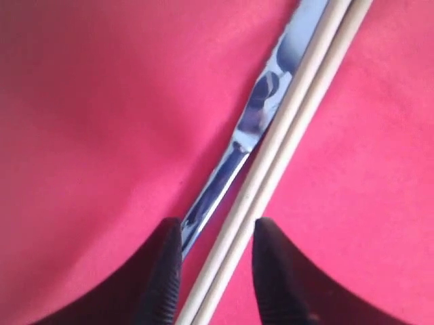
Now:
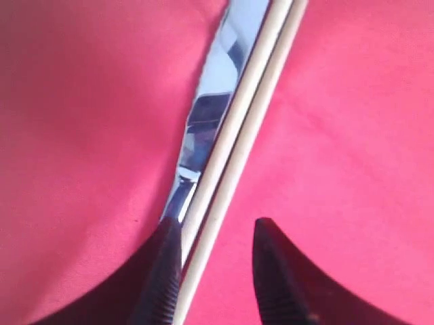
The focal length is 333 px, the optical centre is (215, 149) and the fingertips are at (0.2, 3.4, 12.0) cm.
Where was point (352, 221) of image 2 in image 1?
[414, 202]
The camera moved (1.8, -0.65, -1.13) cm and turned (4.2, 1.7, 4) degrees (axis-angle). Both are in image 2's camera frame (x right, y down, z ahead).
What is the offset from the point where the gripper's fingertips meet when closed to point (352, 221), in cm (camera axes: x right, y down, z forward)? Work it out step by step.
In image 1: (414, 202)
Lens distortion: small
Without the rotation = (414, 202) rotated by (-4.2, -1.7, -4) degrees = (407, 212)
Disparity in x = 407 - 352 = 55 px
Pixels from centre = 407 - 215 = 192 px
Depth = (focal length * move right - pixels from centre * move ahead) / disparity = (333 * 1.8 - 192 * (-1.13)) / 55 = (599.4 - (-216.96)) / 55 = 816.36 / 55 = 14.8 cm
Right of the camera = (x - centre x) * depth / focal length = (352 - 215) * 14.8 / 333 = 6.1 cm
Down from the camera = (y - centre y) * depth / focal length = (221 - 149) * 14.8 / 333 = 3.2 cm
From the fingertips = (right, down, depth) - fingertips = (6.1, 3.2, 14.8) - (0.2, 3.4, 12.0) = (5.9, -0.2, 2.8) cm
Would the fingertips close on that exact spot? no
